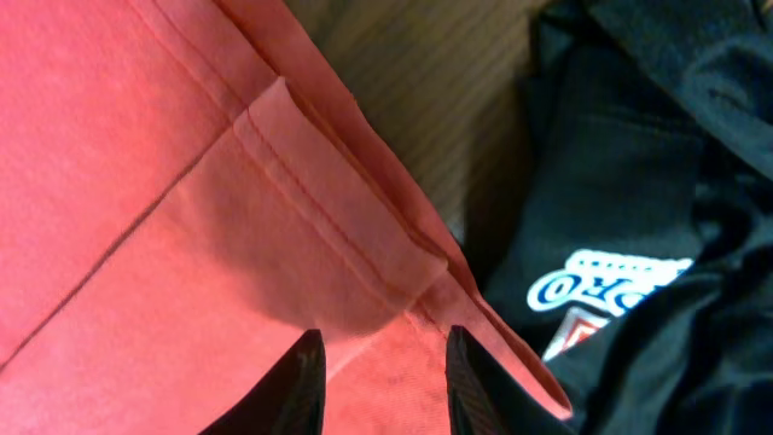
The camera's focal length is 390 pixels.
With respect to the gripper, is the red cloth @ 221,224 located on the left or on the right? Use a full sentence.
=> The red cloth @ 221,224 is positioned to the gripper's left.
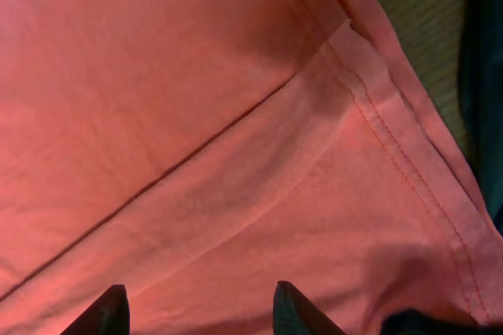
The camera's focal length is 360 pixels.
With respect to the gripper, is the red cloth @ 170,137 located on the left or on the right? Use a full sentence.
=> The red cloth @ 170,137 is positioned to the gripper's left.
